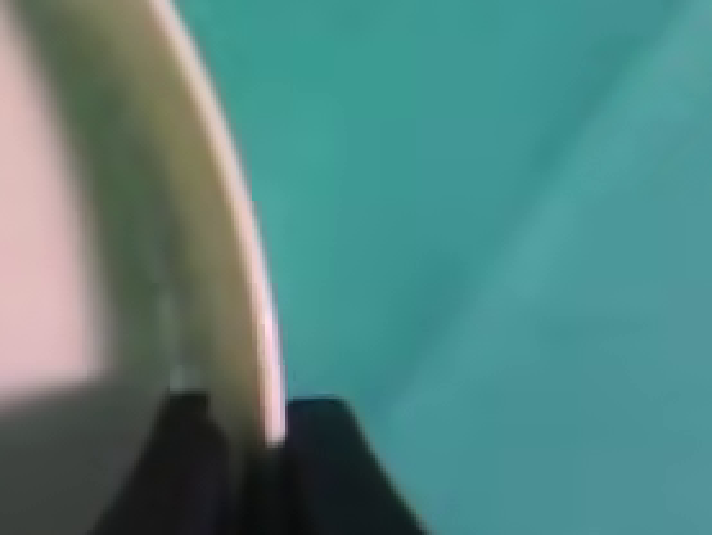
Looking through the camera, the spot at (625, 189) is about 160 mm away.
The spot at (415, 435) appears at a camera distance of 157 mm.
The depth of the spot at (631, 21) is 157 mm.
